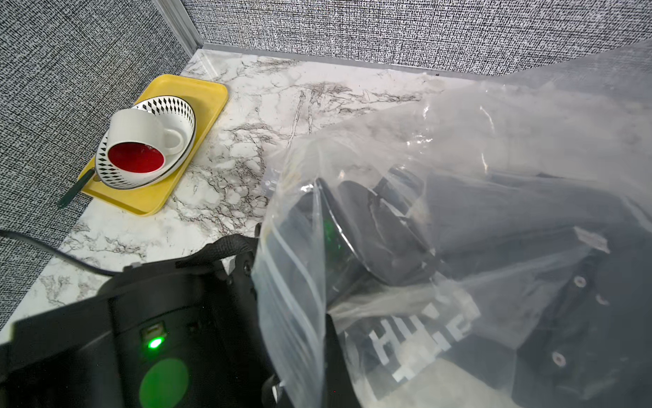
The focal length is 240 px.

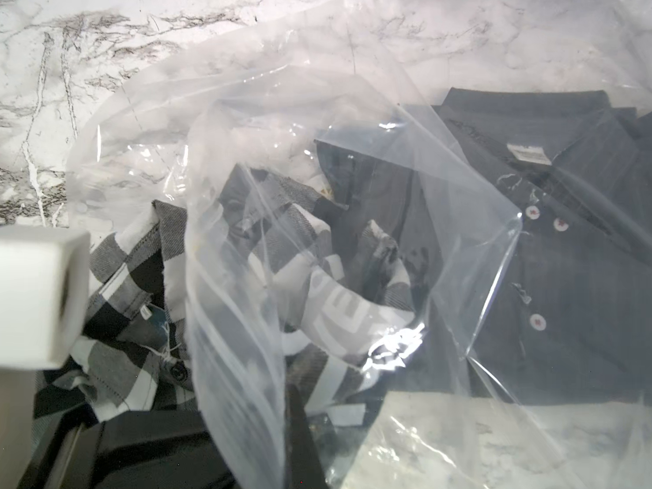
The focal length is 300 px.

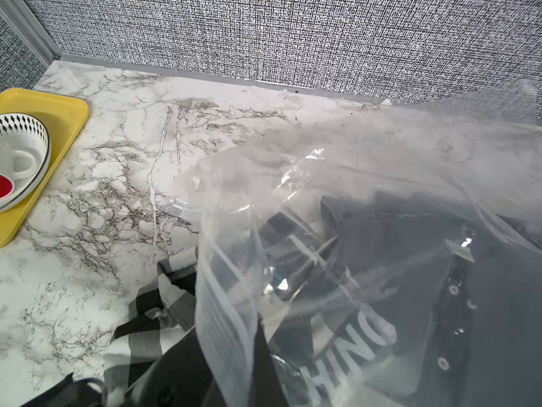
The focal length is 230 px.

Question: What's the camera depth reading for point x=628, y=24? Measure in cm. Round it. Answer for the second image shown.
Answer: 43

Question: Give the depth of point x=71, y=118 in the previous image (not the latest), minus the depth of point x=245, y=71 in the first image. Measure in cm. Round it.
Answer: -24

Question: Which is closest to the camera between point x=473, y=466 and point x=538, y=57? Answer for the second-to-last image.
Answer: point x=473, y=466

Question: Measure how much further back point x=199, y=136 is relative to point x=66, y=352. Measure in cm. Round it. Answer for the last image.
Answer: 16

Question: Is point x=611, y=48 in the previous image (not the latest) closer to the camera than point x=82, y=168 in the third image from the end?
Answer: yes

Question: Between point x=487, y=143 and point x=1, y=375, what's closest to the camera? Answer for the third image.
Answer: point x=1, y=375

